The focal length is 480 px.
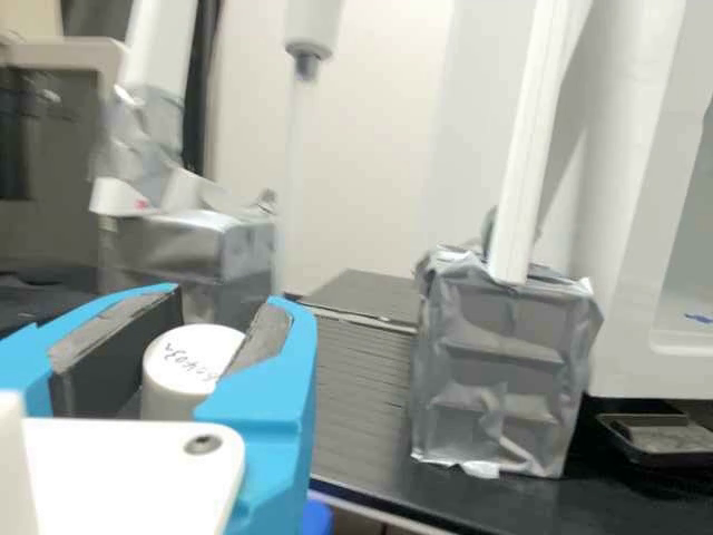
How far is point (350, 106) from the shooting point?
110.3cm

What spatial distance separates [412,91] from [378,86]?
0.079 m

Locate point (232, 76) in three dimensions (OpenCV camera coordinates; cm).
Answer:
(-31.3, -46.4, 118.8)

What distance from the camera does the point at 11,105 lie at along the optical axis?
1.344ft

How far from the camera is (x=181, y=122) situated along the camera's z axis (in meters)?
0.366

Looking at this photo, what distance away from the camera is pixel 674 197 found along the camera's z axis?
284mm

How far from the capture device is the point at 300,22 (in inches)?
11.51

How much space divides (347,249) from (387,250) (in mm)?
99

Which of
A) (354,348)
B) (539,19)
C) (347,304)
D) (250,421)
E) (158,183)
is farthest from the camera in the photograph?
(347,304)

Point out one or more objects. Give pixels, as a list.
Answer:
- white round cap (193, 368)

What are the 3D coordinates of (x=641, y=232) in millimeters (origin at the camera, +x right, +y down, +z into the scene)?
(163, -20, 286)

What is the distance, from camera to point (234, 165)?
1.226m

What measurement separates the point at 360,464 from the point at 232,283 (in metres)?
0.156

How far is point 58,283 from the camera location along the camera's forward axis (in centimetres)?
46.5

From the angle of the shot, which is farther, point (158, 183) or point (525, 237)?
point (158, 183)

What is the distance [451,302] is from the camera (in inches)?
10.64

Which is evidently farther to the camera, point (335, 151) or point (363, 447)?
point (335, 151)

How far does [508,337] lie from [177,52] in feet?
0.967
